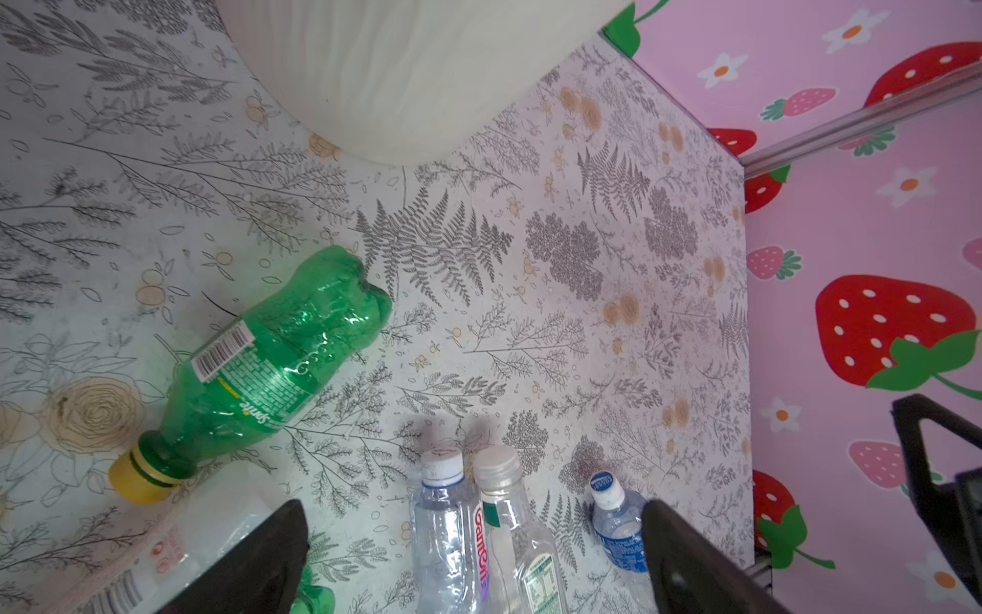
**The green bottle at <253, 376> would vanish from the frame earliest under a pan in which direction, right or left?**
Right.

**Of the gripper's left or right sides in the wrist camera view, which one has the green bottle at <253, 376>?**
Left.

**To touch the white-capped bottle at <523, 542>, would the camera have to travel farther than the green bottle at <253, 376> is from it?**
Yes.

